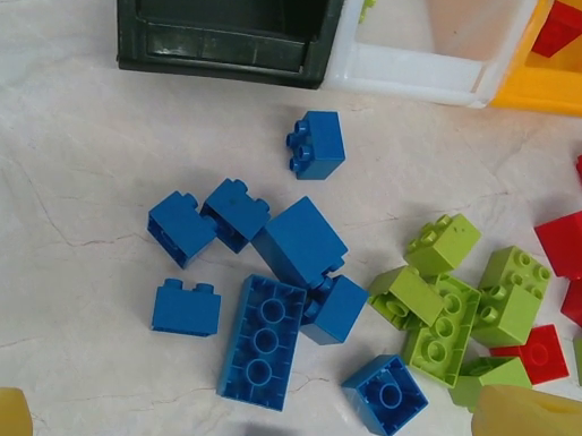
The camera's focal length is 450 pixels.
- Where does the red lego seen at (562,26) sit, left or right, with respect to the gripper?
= right
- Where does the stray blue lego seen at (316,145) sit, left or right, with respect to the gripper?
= right
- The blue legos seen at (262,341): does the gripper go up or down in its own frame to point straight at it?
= down
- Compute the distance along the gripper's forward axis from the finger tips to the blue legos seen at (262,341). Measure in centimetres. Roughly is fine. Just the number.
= 12
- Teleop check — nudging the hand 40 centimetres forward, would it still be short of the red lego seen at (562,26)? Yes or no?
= no
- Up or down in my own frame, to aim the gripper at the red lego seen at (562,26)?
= up
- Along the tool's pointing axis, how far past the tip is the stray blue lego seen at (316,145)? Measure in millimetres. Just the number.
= 186
